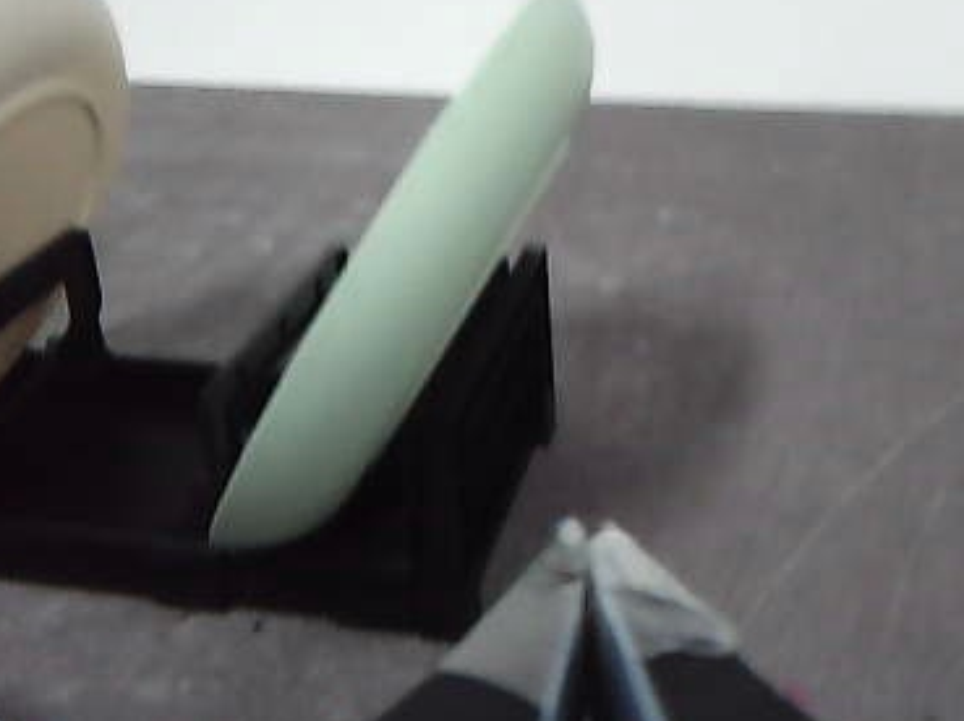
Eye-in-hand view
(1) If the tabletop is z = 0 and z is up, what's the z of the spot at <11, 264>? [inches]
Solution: 3.0
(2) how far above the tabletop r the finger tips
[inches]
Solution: 6.3
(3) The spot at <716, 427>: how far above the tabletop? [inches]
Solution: 0.0
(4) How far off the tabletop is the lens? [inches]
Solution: 9.8
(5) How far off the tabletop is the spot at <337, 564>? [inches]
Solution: 0.9
